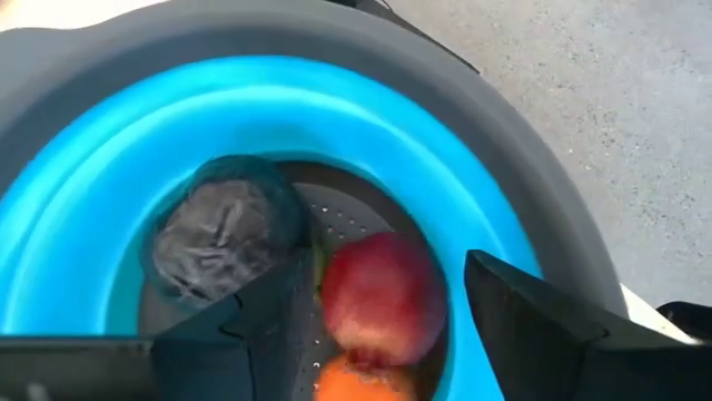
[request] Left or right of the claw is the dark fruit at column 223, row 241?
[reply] left
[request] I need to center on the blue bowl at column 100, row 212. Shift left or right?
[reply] left
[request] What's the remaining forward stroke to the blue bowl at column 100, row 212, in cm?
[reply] 2.7 centimetres
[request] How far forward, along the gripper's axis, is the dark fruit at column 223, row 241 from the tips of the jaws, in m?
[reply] 0.011 metres
